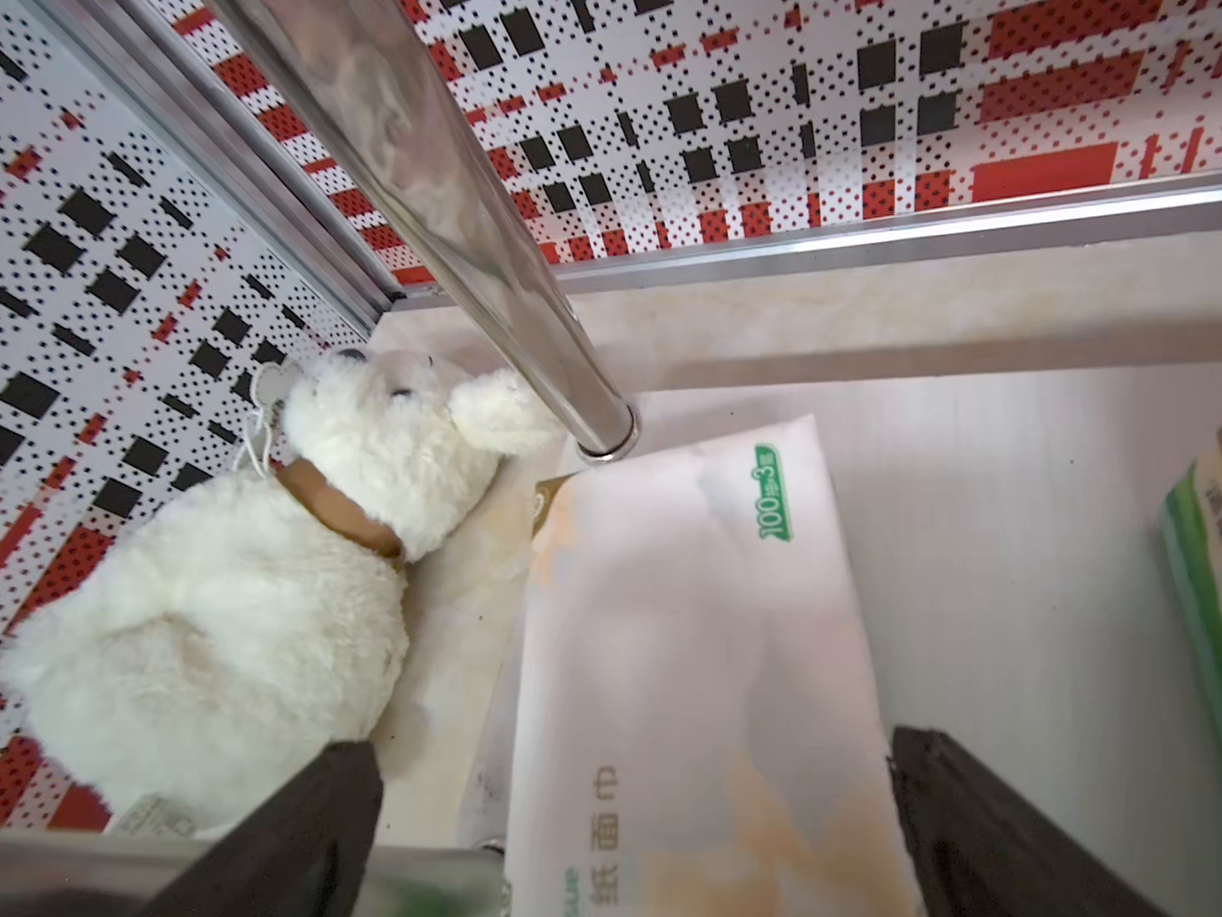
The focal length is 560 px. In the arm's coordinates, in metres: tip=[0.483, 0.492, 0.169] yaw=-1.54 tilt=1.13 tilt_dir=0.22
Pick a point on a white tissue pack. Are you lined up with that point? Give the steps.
White tissue pack: at (706, 841)
Going straight down, the gripper lands at: (678, 804)
Error right in the image ≈ 0.005 m
Error up in the image ≈ -0.006 m
Image right, in the arm's axes = (cos(yaw), sin(yaw)) = (cos(-1.54), sin(-1.54)) = (0.031, -1.000)
Image up, in the arm's axes = (-sin(yaw), cos(yaw)) = (1.000, 0.031)
Move = error right × image right + error up × image up = 0.005 × (0.031, -1.000) + (-0.006) × (1.000, 0.031) = (-0.006, -0.005) m
Goal = tip + move = (0.483, 0.492) + (-0.006, -0.005) = (0.477, 0.487) m
Length of the move = √((-0.006)² + (-0.005)²) = 0.008 m
Lined up (within 0.02 m)? 0.008 < 0.02, so yes
